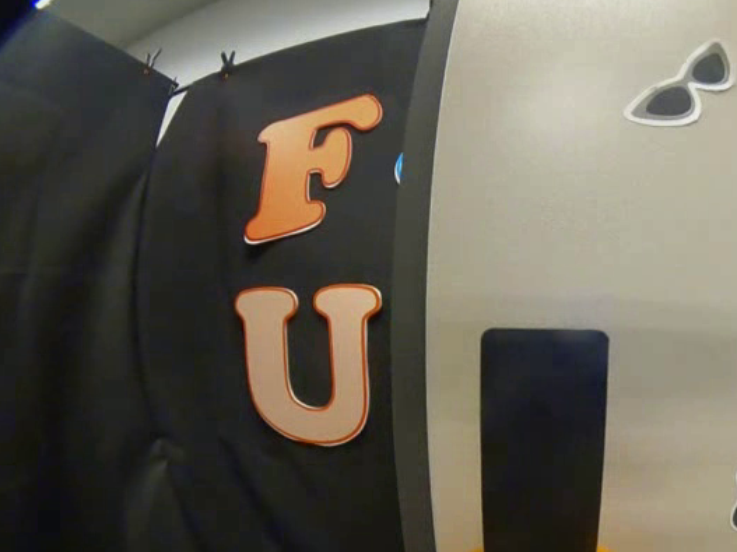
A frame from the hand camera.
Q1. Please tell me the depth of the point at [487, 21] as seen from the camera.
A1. 15.3 cm

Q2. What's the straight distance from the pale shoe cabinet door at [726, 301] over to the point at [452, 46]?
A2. 14.4 cm

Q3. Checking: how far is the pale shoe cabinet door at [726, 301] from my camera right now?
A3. 10.8 cm

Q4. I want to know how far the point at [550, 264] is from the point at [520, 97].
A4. 6.9 cm

